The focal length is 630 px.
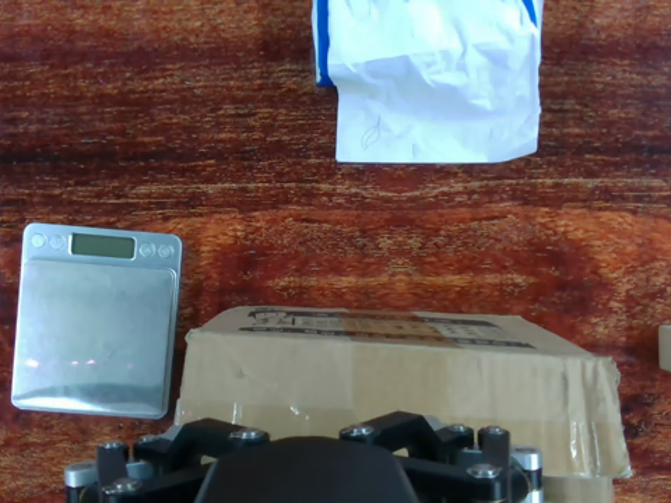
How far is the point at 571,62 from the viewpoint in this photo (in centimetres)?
45.2

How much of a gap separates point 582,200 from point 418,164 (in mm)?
118

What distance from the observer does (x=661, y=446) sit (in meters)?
0.459

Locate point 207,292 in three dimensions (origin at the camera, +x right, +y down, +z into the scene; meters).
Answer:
(-0.090, 0.029, 0.440)

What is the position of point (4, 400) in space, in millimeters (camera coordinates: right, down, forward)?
(-231, 104, 432)

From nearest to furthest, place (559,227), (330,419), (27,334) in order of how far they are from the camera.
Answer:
1. (330,419)
2. (27,334)
3. (559,227)

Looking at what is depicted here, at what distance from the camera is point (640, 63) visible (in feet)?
1.494

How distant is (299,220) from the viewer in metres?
0.443

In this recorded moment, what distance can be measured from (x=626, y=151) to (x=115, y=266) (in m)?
0.364

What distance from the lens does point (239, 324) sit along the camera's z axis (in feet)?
1.136

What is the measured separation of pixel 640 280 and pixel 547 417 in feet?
0.667

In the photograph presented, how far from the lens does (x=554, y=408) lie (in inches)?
11.86

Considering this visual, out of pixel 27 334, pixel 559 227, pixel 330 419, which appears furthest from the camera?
pixel 559 227

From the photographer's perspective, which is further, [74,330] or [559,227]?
[559,227]

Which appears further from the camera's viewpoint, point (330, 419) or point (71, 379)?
point (71, 379)

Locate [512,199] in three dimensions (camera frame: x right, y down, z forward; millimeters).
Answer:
(124, -37, 451)

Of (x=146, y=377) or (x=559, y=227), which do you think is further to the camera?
(x=559, y=227)

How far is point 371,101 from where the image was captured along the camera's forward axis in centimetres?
43.7

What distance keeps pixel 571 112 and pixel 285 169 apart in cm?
20.3

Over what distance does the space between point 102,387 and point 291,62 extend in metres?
0.259

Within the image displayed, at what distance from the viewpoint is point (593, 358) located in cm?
31.0

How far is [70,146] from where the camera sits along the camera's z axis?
17.06 inches

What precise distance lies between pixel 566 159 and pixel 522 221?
0.174 ft
